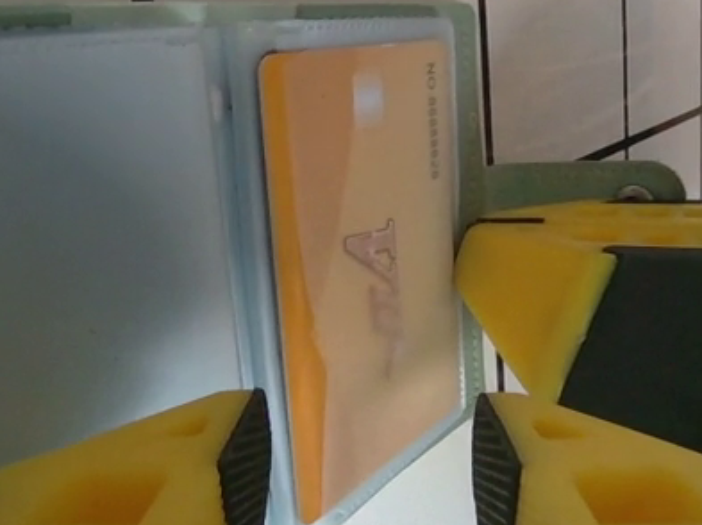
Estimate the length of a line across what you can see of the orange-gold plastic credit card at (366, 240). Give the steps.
Actual size ≈ 8.6 cm
Endpoints: (352, 46), (383, 465)
Size in the image = √((383 − 352)² + (465 − 46)²) = 420 px
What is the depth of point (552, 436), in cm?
7.8
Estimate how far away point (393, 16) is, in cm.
15.0
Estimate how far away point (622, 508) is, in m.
0.073
